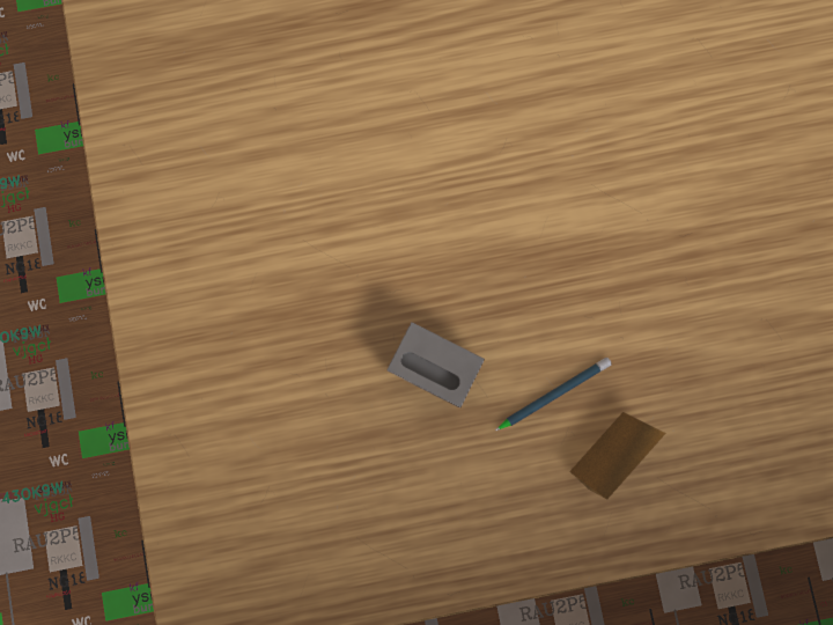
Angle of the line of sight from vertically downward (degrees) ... 6
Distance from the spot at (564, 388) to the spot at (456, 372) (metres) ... 0.103
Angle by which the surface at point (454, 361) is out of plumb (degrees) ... 90
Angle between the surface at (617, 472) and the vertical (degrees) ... 20
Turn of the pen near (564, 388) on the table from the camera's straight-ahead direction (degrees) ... 60
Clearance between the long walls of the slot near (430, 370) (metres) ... 0.013
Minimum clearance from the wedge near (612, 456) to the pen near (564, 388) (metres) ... 0.038
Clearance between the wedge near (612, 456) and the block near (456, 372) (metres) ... 0.107
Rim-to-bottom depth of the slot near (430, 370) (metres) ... 0.015
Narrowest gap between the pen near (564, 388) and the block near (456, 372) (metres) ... 0.036
